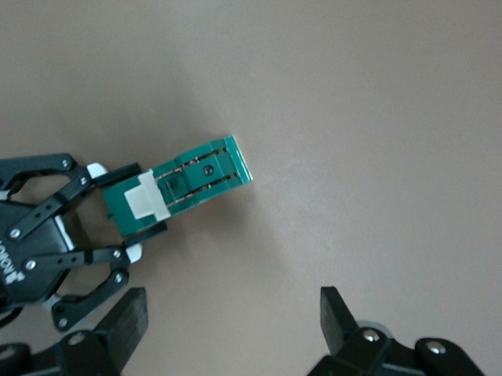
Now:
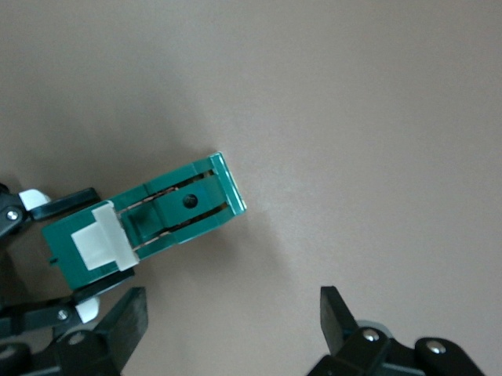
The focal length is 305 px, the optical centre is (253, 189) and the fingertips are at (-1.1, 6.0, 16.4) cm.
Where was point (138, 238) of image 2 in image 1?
[170, 199]
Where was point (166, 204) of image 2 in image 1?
[191, 173]
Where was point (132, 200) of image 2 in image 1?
[166, 170]
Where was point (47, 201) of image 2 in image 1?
[105, 172]
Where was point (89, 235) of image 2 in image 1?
[136, 194]
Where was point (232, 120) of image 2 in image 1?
[242, 110]
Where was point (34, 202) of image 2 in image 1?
[96, 172]
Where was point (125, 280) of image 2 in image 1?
[160, 233]
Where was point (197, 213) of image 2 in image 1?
[213, 179]
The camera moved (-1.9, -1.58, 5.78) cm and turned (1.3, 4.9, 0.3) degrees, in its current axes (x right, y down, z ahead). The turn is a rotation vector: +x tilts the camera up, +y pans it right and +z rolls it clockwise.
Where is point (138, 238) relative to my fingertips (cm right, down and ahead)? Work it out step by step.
In image 1: (170, 199)
Lens distortion: small
With the camera's turn undone = (170, 199) rotated by (-1.3, -4.9, -0.3) degrees = (141, 207)
Disparity in y = 207 − 238 = -31 px
Pixels from centre = 207 − 189 = 18 px
Depth = (focal length × move down − pixels from centre × move ahead) / disparity = (305 × (-1.58) − 18 × 5.78) / (-31) = (-481.9 − 104.04) / (-31) = -585.94 / (-31) = 18.9 cm
Right of the camera = (x − centre x) × depth / focal length = (138 − 253) × 18.9 / 305 = -7.1 cm
Down from the camera = (y − centre y) × depth / focal length = (238 − 189) × 18.9 / 305 = 3.0 cm
From the fingertips = (right, down, depth) − fingertips = (-7.1, 3.0, 18.9) − (-1.1, 6.0, 16.4) = (-6.0, -3.0, 2.5) cm
Between the fingers? no
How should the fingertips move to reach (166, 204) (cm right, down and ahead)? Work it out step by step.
In image 1: (191, 173)
Lens distortion: small
With the camera's turn undone = (191, 173) rotated by (-1.3, -4.9, -0.3) degrees = (163, 180)
Disparity in y = 180 − 204 = -24 px
Pixels from centre = 180 − 189 = -9 px
Depth = (focal length × move down − pixels from centre × move ahead) / disparity = (305 × (-1.58) − (-9) × 5.78) / (-24) = (-481.9 − (-52.02)) / (-24) = -429.88 / (-24) = 17.9 cm
Right of the camera = (x − centre x) × depth / focal length = (166 − 253) × 17.9 / 305 = -5.1 cm
Down from the camera = (y − centre y) × depth / focal length = (204 − 189) × 17.9 / 305 = 0.9 cm
From the fingertips = (right, down, depth) − fingertips = (-5.1, 0.9, 17.9) − (-1.1, 6.0, 16.4) = (-4.0, -5.1, 1.5) cm
Between the fingers? no
